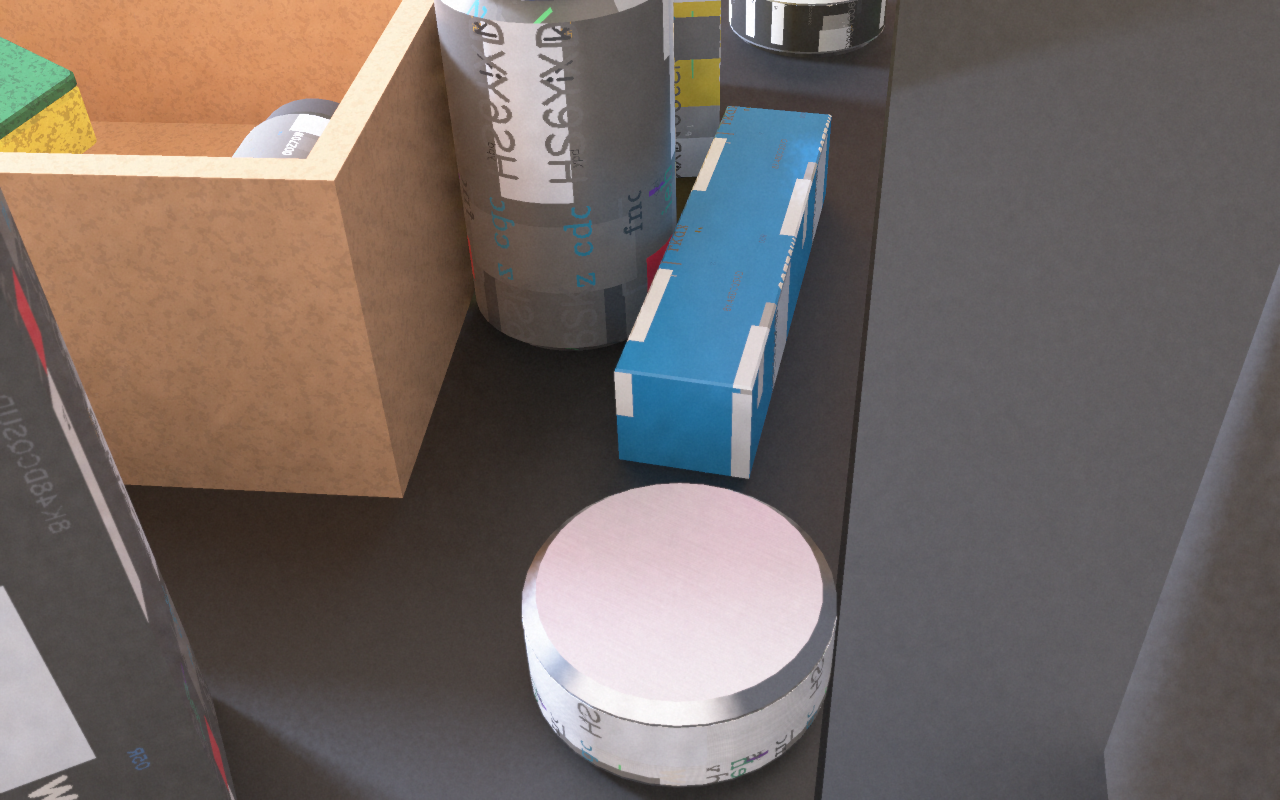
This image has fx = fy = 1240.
1. Which of the spot at pixel (1046, 647) and the spot at pixel (534, 54) is the camera farther from?
the spot at pixel (1046, 647)
2. Could you check which is nearer to the camera, the box at (724, 297) or the spot at pixel (206, 62)?
the box at (724, 297)
3. What's the as-the-crow-flies distance from the can at (679, 633) to the box at (724, 297)?
roughly 14.3 centimetres
4. Any idea how far the spot at pixel (1157, 66) is from the spot at pixel (1046, 647)?
roughly 135.9 centimetres
5. Distance of the spot at pixel (789, 145) relative to the spot at pixel (534, 54)?
roughly 15.0 centimetres
